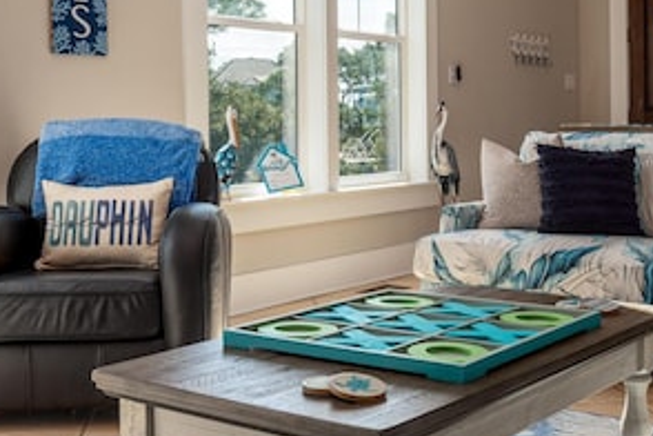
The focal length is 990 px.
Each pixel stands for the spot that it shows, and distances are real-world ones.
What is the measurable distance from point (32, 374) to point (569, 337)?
167 cm

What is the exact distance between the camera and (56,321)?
116 inches

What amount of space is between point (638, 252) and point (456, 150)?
8.89 ft

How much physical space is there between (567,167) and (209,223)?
1499 mm

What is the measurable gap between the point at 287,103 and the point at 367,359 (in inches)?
127

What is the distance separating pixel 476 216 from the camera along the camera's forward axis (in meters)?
3.89

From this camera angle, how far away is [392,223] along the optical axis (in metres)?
5.51

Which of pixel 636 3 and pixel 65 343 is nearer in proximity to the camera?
pixel 65 343

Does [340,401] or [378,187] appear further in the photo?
[378,187]

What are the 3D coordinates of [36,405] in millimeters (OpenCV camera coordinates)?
(-818, 528, 3002)

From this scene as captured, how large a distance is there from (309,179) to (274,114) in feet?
1.27

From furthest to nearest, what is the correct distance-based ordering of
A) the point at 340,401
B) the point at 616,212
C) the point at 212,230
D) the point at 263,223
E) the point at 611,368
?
the point at 263,223 > the point at 616,212 > the point at 212,230 > the point at 611,368 > the point at 340,401

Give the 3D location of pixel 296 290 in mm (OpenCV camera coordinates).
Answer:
(-138, 344, 4895)

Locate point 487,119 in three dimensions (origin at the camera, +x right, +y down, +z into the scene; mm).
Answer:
(1007, -616, 6128)

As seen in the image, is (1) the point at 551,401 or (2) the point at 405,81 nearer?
(1) the point at 551,401

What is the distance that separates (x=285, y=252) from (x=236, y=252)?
1.14 feet

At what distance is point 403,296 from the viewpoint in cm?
233

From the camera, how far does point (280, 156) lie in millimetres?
4804

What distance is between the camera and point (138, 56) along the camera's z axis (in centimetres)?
410

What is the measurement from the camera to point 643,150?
150 inches

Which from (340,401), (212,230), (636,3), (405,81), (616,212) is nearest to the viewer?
(340,401)

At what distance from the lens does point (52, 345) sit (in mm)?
2973

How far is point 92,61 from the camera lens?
3944 mm
